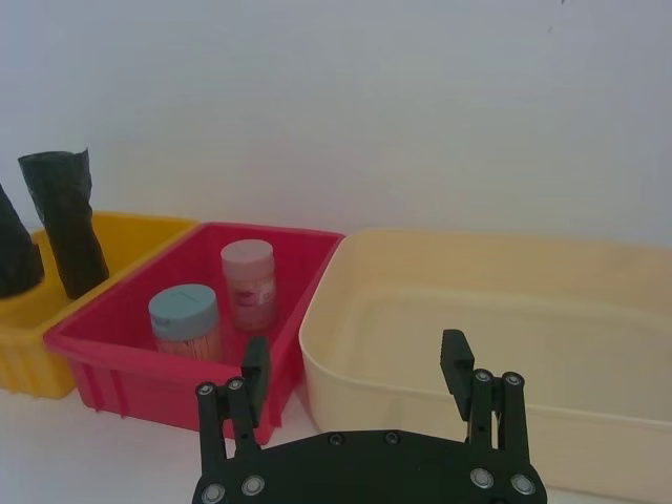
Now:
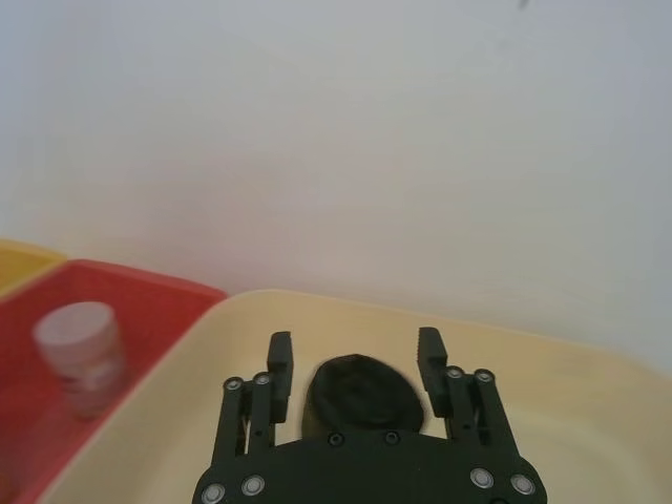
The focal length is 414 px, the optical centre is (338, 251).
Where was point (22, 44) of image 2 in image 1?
[86, 48]
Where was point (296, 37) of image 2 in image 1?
[345, 28]
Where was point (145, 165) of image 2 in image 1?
[199, 148]
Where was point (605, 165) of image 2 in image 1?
[590, 110]
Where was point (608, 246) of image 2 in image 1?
[596, 173]
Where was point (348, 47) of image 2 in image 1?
[389, 34]
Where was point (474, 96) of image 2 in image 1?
[490, 65]
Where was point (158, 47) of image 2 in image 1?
[218, 43]
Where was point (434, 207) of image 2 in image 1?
[459, 158]
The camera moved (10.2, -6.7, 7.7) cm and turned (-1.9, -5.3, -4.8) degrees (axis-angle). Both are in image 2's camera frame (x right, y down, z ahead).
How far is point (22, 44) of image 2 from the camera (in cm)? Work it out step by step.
In image 1: (86, 48)
Lens distortion: small
Corrected for the turn = (86, 48) rotated by (1.9, 5.3, 4.8) degrees = (149, 23)
Parallax in x = 149 - 22 = 127 px
Pixels from centre = 149 - 338 = -189 px
Depth = (focal length * move right - pixels from centre * move ahead) / parallax = (414 * 10.2 - (-189) * 7.7) / 127 = (4222.8 - (-1455.3)) / 127 = 5678.1 / 127 = 44.7 cm
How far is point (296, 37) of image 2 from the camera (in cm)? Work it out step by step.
In image 1: (345, 28)
Lens distortion: small
Corrected for the turn = (345, 28) rotated by (1.9, 5.3, 4.8) degrees = (404, 11)
Parallax in x = 404 - 296 = 108 px
Pixels from centre = 404 - 338 = 66 px
Depth = (focal length * move right - pixels from centre * move ahead) / parallax = (414 * 10.2 - 66 * 7.7) / 108 = (4222.8 - 508.2) / 108 = 3714.6 / 108 = 34.4 cm
